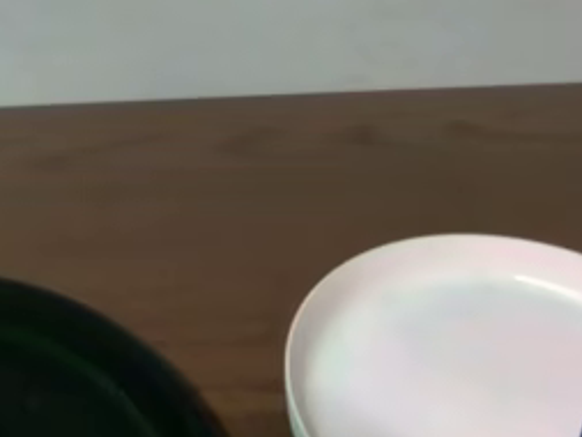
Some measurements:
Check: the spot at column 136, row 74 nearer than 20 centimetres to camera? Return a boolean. false
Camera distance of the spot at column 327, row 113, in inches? The spot at column 327, row 113 sits 22.9 inches from the camera.
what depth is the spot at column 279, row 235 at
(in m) The range from the camera to the spot at column 279, row 235 is 0.441 metres.
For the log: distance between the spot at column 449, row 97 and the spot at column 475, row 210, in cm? A straight line from the spot at column 449, row 97 to the spot at column 475, row 210 would be 16.8 centimetres long.
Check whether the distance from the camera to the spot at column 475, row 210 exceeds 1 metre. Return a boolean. false
